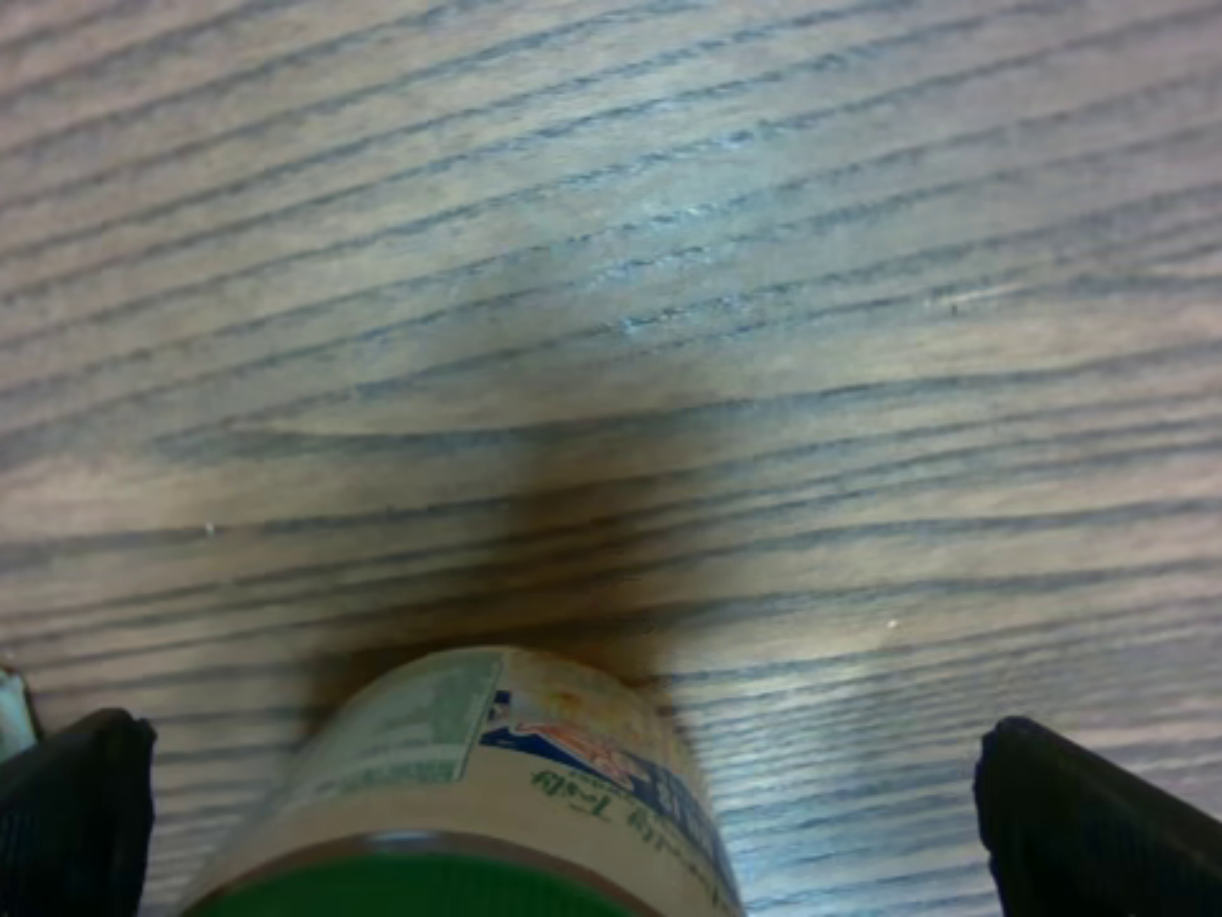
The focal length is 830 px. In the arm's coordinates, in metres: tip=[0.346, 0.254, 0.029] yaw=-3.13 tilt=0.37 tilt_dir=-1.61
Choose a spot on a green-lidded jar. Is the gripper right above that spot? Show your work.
Green-lidded jar: at (492, 793)
Where the gripper would land: (581, 758)
Offset right in the image ≈ -0.009 m
Offset up in the image ≈ 0.002 m
Image right, in the arm's axes = (cos(yaw), sin(yaw)) = (cos(-3.13), sin(-3.13)) = (-1.000, -0.012)
Image up, in the arm's axes = (-sin(yaw), cos(yaw)) = (0.012, -1.000)
Move = offset right × image right + offset up × image up = -0.009 × (-1.000, -0.012) + 0.002 × (0.012, -1.000) = (0.009, -0.002) m
Goal = tip + move = (0.346, 0.254) + (0.009, -0.002) = (0.355, 0.252) m
Distance to move = √(0.009² + (-0.002)²) = 0.009 m
Lined up (within 0.02 m)? 0.009 < 0.02, so yes
